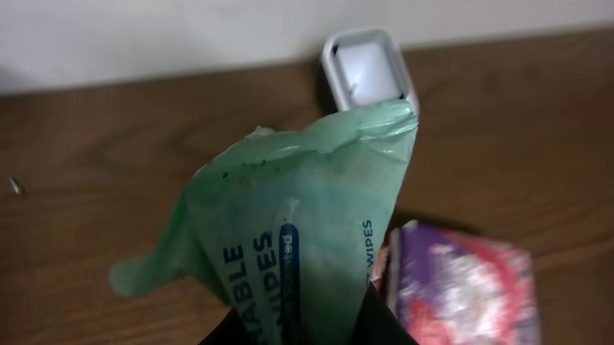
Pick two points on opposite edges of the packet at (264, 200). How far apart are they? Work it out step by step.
Actual size ≈ 5.3 cm
Edges: (193, 177), (381, 239)
Apparent size = sqrt((381 - 193)^2 + (239 - 177)^2) = 198 px
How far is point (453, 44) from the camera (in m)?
0.490
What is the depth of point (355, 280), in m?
0.071
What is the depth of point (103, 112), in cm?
35.8
